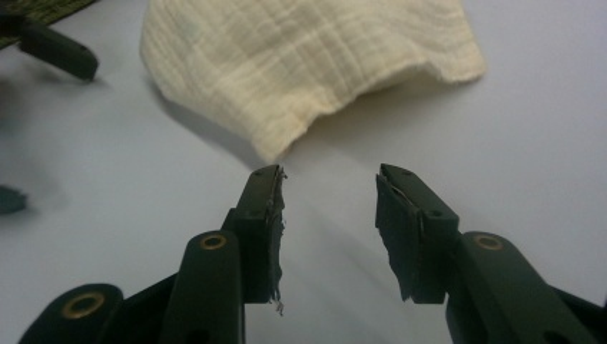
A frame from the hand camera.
What's the camera's distance to the cloth at (x=308, y=65)? 14.8 centimeters
Measure how far the point at (x=589, y=202) and the cloth at (x=308, y=65) are from each other. 14.3 centimeters
When you look at this picture and think about how far things are from the camera, which would you say is nearer, the point at (x=589, y=202) or the point at (x=89, y=314)? The point at (x=89, y=314)
What's the camera depth reading for the point at (x=271, y=205)? 7.9 centimeters
what is distance of the point at (x=26, y=267) to the camera 15.1 centimeters
